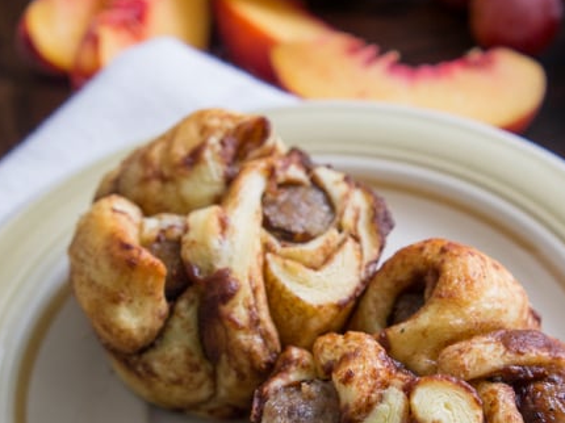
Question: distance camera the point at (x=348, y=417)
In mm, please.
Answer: 363 mm

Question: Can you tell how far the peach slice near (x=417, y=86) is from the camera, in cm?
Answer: 49.1 cm

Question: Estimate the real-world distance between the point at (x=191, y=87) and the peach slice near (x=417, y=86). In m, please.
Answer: 0.060 m

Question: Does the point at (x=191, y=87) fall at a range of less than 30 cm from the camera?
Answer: no

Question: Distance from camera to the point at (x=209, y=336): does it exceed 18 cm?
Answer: yes

